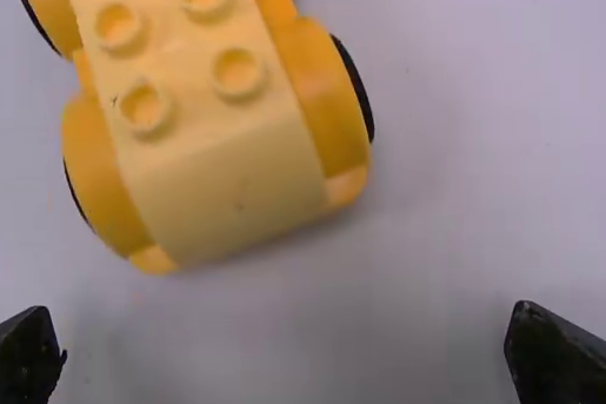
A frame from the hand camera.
<question>Is moving up or moving down in the wrist cam view what aims the gripper at the yellow wheeled build?</question>
<answer>Up</answer>
<question>Is the yellow wheeled build right of the gripper or left of it?</question>
<answer>Left</answer>
